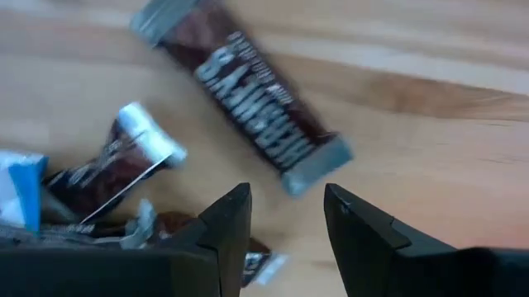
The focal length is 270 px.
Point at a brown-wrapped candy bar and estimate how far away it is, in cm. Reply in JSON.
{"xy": [190, 27], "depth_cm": 9.6}
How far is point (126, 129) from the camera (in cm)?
9.8
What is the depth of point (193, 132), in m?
0.12
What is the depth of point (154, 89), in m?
0.11
